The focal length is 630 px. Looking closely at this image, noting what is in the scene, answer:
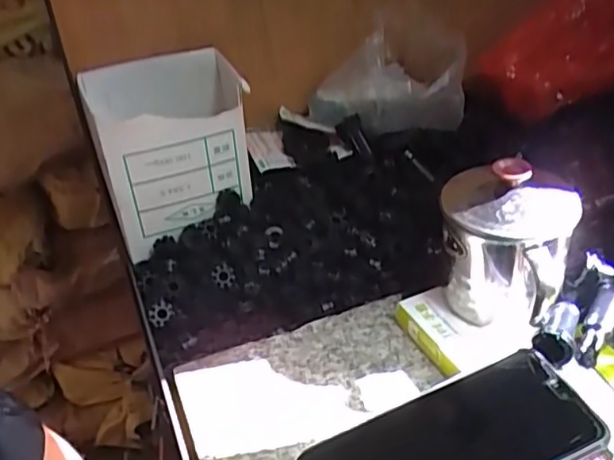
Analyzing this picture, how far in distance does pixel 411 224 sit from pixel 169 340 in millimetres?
211

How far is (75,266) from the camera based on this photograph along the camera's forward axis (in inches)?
43.77

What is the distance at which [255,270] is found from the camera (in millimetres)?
516

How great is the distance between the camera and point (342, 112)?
22.91 inches

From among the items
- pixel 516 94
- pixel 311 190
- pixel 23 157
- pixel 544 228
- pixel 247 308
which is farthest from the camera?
pixel 23 157

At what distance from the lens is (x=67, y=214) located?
1070mm

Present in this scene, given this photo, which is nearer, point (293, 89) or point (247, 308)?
point (247, 308)

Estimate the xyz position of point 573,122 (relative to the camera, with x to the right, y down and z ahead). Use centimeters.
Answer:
(26.7, -10.7, 62.8)

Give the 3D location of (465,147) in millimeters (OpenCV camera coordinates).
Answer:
(148, -77, 586)

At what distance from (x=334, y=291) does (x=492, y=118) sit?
0.870ft

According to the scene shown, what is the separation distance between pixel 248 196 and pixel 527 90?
0.294 m

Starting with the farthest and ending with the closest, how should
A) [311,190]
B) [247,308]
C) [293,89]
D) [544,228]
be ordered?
[293,89]
[311,190]
[247,308]
[544,228]

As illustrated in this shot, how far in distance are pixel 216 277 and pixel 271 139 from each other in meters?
0.159

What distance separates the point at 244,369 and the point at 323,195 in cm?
17.9

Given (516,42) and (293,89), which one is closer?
(516,42)

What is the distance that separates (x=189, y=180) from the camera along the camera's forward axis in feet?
1.694

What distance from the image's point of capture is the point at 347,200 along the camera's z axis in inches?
21.14

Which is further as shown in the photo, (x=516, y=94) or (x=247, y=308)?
(x=516, y=94)

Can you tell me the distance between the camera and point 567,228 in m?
0.380

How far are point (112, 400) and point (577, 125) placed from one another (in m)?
1.062

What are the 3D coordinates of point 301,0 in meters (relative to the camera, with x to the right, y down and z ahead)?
(-0.005, -0.196, 0.536)

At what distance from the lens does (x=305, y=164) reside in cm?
55.2

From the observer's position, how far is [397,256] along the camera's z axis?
1.574ft
